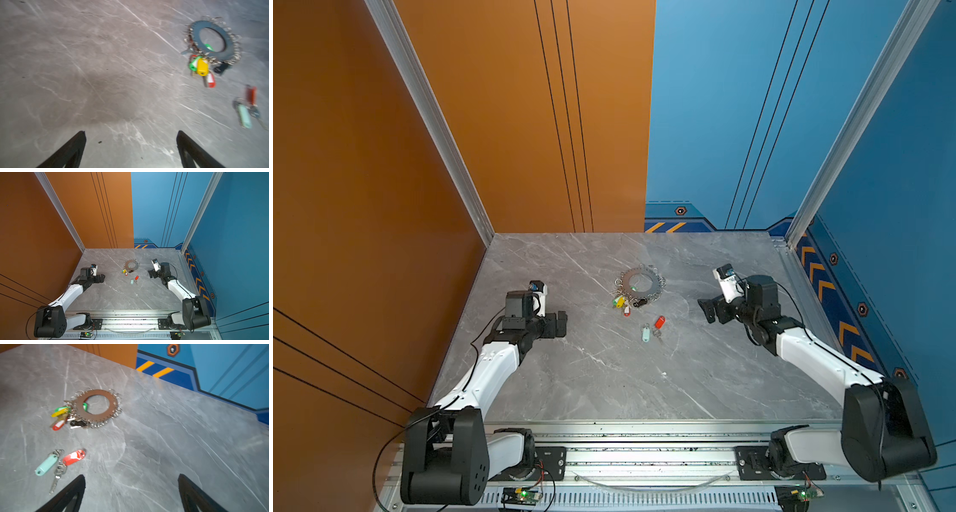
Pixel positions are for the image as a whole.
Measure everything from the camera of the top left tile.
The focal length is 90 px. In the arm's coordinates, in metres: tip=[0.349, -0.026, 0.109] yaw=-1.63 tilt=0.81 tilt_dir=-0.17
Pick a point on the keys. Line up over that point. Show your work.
Keys: at (202, 68)
Where the gripper would land: (124, 127)
Error right in the image ≈ 0.188 m
Error up in the image ≈ 0.122 m
Image right, in the arm's axes = (cos(yaw), sin(yaw)) = (cos(-1.63), sin(-1.63)) = (-0.059, -0.998)
Image up, in the arm's axes = (-sin(yaw), cos(yaw)) = (0.998, -0.059)
Move = error right * image right + error up * image up = 0.188 * (-0.059, -0.998) + 0.122 * (0.998, -0.059) = (0.111, -0.195) m
Target = tip + move = (0.349, -0.026) + (0.111, -0.195) = (0.460, -0.221) m
Distance to move = sqrt(0.111^2 + (-0.195)^2) = 0.224 m
Already lined up (within 0.02 m)? 0.224 >= 0.02, so no
